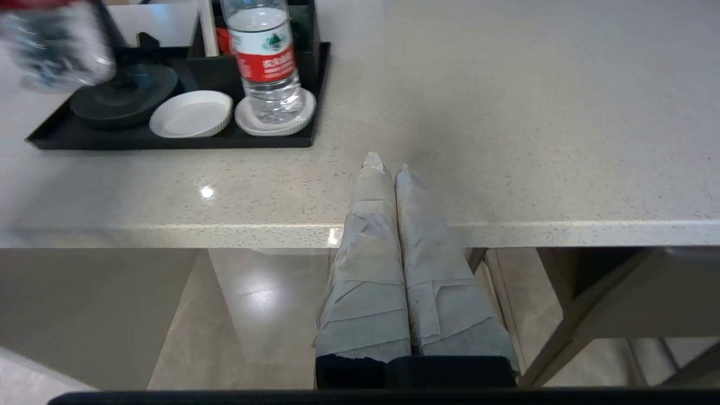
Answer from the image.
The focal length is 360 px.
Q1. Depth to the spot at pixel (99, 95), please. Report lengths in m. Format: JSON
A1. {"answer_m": 0.503}

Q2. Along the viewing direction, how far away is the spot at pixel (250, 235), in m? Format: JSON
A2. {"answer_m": 0.368}

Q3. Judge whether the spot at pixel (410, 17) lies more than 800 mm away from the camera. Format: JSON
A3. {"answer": false}

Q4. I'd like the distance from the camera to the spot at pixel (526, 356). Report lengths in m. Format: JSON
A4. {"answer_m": 1.217}

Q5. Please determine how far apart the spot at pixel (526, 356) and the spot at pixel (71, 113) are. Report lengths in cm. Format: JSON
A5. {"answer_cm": 136.4}

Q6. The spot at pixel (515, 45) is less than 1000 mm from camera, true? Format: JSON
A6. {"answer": true}

